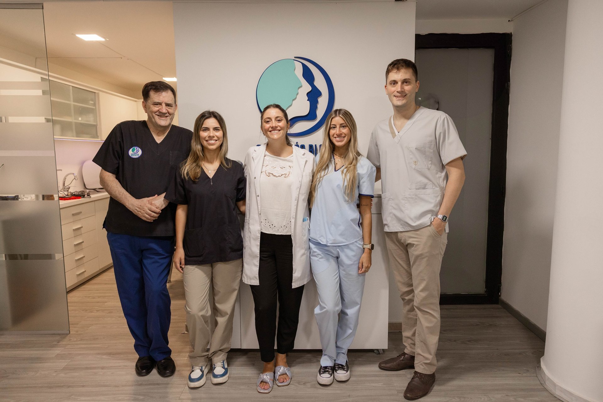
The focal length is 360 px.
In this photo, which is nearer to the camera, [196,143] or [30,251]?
[196,143]

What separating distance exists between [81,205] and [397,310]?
3.46 m

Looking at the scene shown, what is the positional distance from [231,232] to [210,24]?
140 centimetres

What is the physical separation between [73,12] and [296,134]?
6.43 ft

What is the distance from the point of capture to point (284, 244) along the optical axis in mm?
2080

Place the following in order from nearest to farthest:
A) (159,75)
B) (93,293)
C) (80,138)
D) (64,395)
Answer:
(64,395)
(93,293)
(80,138)
(159,75)

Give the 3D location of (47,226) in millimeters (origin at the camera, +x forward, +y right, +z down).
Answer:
(2824, -1984, 200)

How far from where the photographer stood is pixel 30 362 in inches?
96.1

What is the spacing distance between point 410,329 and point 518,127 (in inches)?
77.2

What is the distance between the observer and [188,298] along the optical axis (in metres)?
2.14

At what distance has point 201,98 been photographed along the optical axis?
2438mm

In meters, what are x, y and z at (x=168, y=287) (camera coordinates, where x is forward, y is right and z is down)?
(3.94, -1.45, 0.95)

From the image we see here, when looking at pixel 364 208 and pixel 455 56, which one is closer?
pixel 364 208

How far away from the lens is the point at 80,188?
4914 mm

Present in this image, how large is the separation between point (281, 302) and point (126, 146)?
4.35 ft

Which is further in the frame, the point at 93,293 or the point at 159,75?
the point at 159,75

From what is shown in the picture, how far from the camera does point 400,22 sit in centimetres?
240

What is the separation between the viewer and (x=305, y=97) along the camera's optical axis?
2.47 metres

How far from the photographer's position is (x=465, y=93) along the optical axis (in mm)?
3172

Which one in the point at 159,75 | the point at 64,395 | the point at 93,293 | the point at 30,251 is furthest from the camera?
the point at 159,75

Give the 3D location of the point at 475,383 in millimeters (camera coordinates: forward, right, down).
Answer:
(2182, 1053, 1102)

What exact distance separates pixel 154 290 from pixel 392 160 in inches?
64.6

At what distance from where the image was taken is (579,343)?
77.7 inches
